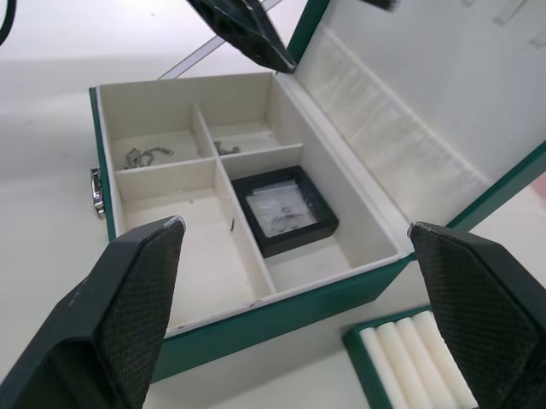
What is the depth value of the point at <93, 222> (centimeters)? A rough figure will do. 25 centimeters
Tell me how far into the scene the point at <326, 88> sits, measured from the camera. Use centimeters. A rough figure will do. 29 centimeters
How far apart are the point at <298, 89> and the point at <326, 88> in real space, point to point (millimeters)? 33 millimeters
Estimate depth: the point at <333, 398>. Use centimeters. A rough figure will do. 20 centimeters
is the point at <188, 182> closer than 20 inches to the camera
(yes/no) yes
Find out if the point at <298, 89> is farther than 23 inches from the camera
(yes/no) no
